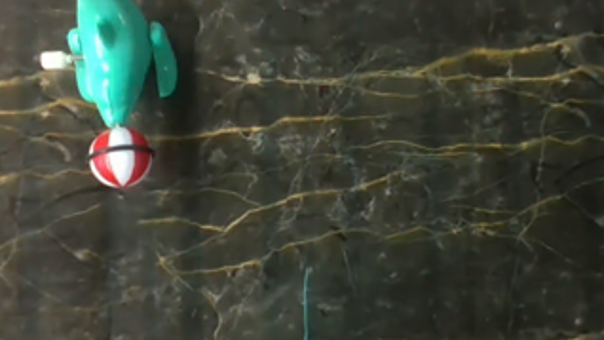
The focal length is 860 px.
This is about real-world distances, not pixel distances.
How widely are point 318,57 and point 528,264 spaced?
147 mm

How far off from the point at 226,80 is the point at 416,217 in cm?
11.7

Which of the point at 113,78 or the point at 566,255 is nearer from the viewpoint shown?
the point at 113,78

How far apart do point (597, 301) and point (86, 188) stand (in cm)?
26.0

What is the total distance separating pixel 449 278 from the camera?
0.42m

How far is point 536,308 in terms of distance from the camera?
423mm

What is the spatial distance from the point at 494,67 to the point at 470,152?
44 mm

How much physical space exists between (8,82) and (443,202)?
8.83 inches

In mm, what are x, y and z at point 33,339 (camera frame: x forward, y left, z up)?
(437, 133, -84)

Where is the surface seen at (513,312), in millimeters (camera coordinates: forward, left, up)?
(424, -106, -71)

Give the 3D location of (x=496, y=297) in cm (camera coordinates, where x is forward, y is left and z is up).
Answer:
(42.4, -9.7, -6.3)

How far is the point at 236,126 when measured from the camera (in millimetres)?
430

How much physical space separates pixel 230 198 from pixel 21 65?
0.402 feet

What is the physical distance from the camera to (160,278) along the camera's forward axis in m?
0.43

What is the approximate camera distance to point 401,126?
425 mm

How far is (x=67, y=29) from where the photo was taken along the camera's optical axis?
0.43 metres

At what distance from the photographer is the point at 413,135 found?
16.73 inches

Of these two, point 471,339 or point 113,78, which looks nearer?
point 113,78

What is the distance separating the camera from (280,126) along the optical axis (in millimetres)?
429

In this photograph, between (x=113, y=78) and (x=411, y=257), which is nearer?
(x=113, y=78)

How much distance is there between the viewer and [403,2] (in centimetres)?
42.4
